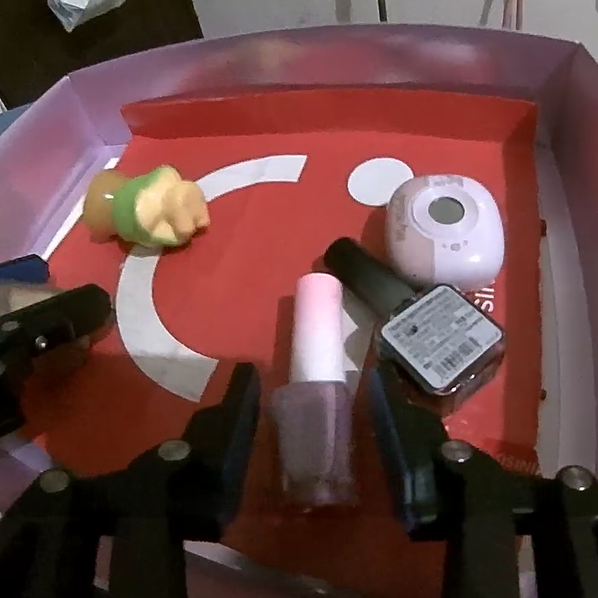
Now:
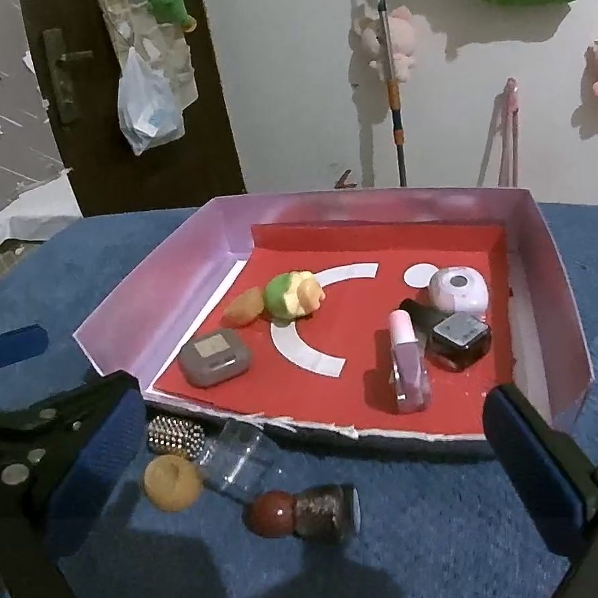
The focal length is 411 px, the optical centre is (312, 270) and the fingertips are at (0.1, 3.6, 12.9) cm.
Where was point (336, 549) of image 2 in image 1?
out of view
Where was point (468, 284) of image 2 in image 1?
[465, 220]
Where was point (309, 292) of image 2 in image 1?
[181, 208]
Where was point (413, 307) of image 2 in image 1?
[353, 261]
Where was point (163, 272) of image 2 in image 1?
[7, 181]
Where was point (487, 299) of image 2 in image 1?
[500, 248]
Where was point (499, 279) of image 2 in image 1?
[520, 198]
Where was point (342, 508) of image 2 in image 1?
out of view
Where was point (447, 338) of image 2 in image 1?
[411, 364]
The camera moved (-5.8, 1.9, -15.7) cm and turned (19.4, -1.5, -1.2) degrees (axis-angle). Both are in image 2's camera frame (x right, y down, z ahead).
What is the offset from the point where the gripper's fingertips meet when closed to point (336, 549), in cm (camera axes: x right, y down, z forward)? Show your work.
Same point in image 1: out of view, so can't triangulate
Depth ≈ 17.7 cm
Right of the camera ≈ 1.2 cm
Down from the camera ≈ 14.4 cm
Offset = (right, down, depth) − fingertips = (1.2, 14.4, 17.7) − (0.1, 3.6, 12.9) = (1.1, 10.8, 4.8) cm
Between the fingers? no
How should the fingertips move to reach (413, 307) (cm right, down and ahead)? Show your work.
Same point in image 1: (353, 261)
Lens distortion: small
Corrected for the turn = (353, 261) rotated by (-19.4, 1.5, 1.2) degrees = (365, 406)
Parallax in y = 406 − 307 = 99 px
Pixels from centre = 406 − 270 = 136 px
Depth = (focal length × move down − pixels from centre × move ahead) / parallax = (411 × 1.9 − 136 × (-15.7)) / 99 = (780.9 − (-2135.2)) / 99 = 2916.1 / 99 = 29.5 cm
Right of the camera ≈ 7.4 cm
Down from the camera ≈ 2.7 cm
Offset = (right, down, depth) − fingertips = (7.4, 2.7, 29.5) − (0.1, 3.6, 12.9) = (7.3, -0.9, 16.6) cm
Between the fingers? no
